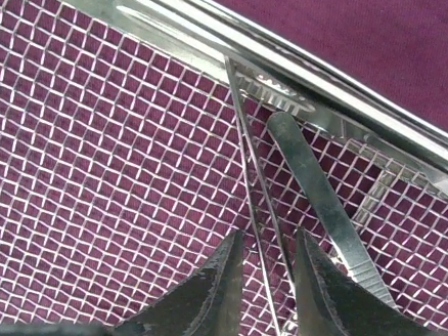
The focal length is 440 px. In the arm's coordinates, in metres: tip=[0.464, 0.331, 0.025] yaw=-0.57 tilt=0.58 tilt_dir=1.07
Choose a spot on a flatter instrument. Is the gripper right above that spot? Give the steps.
Flatter instrument: pixel (316, 190)
Going straight down, the gripper lands at: (268, 234)
Gap right in the picture ≈ 0.016 m
Gap up in the picture ≈ 0.017 m
Picture right, in the arm's axes = (cos(yaw), sin(yaw)) = (cos(-0.57), sin(-0.57)) = (0.842, -0.540)
Picture up, in the arm's axes = (-sin(yaw), cos(yaw)) = (0.540, 0.842)
Move = gap right × picture right + gap up × picture up = 0.016 × (0.842, -0.540) + 0.017 × (0.540, 0.842) = (0.023, 0.006) m
Goal = tip + move = (0.464, 0.331) + (0.023, 0.006) = (0.487, 0.337) m
Distance to move = √(0.023² + 0.006²) = 0.024 m
Lined up (within 0.02 m)? 0.024 ≥ 0.02, so no
